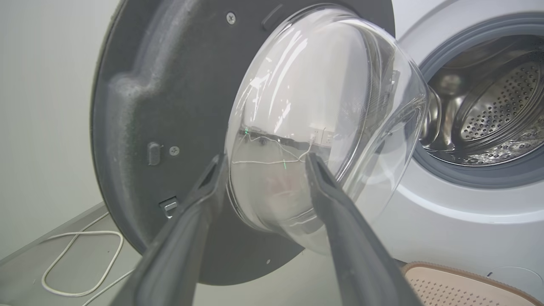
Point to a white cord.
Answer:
[76,255]

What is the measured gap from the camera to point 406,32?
0.398 metres

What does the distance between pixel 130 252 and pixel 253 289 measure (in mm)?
441

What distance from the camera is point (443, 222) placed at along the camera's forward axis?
1.649 feet

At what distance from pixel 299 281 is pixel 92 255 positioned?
2.276ft

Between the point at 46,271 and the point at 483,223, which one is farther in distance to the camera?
the point at 46,271

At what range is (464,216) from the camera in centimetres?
47.9

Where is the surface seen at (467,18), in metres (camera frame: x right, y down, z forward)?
(0.357, -0.235, 0.356)

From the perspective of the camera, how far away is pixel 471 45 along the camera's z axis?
0.368 metres

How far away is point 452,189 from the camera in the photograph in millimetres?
478

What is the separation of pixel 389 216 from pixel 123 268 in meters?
0.811

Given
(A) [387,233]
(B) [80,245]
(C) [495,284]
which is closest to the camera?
(C) [495,284]

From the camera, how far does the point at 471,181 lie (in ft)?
1.495

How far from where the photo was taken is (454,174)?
466 mm

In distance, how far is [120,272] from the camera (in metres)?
0.618

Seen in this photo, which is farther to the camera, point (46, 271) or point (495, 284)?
point (46, 271)

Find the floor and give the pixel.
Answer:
[25, 272]

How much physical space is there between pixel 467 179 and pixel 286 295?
0.534m

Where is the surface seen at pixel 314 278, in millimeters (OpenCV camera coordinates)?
(127, 384, 600)
